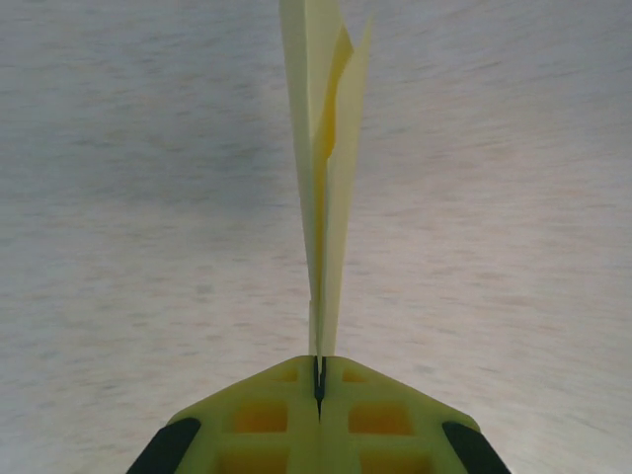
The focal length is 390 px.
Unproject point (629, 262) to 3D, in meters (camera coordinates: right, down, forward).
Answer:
(0.194, 0.016, 0.236)

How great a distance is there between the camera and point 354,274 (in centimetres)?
22.8

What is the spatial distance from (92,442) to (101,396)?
2.6 centimetres

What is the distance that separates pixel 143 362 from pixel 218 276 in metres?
0.065

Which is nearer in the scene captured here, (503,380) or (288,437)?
(288,437)

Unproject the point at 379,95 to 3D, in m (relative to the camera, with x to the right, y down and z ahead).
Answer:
(0.040, -0.088, 0.238)

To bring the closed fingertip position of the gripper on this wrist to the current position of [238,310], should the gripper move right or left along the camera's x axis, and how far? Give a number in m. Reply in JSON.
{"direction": "left", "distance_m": 0.046}

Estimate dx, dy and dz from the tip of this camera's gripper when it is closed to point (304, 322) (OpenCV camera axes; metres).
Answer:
(-0.008, 0.016, 0.132)

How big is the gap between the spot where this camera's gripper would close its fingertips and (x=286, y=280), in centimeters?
13.5

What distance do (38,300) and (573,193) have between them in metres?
0.328

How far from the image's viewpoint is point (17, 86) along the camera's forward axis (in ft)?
0.754

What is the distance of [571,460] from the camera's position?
224 millimetres

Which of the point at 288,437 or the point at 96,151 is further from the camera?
the point at 96,151

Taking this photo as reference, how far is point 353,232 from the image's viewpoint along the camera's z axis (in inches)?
9.07

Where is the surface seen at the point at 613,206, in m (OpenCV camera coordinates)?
(0.187, -0.019, 0.238)

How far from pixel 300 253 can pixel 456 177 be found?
106 millimetres

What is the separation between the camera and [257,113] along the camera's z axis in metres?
0.234

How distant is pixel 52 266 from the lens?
0.727 feet

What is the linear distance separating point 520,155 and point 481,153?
2.5 cm

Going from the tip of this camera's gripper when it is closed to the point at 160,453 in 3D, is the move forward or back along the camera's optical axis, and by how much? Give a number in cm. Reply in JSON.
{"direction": "back", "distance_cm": 3.8}

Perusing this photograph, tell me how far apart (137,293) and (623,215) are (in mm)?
300

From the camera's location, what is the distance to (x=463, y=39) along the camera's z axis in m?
0.243

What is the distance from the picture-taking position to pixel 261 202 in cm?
23.0

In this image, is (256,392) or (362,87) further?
(362,87)

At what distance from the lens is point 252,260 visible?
227mm
